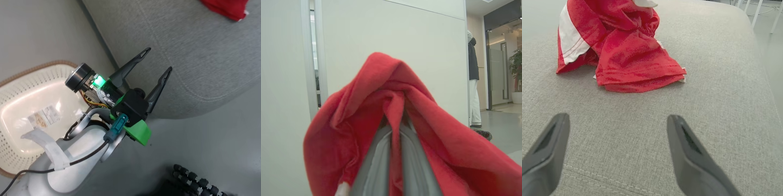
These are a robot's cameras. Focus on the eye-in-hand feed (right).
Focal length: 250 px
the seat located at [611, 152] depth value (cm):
24
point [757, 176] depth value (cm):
24
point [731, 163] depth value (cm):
24
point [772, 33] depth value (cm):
209
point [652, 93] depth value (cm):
31
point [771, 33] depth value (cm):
209
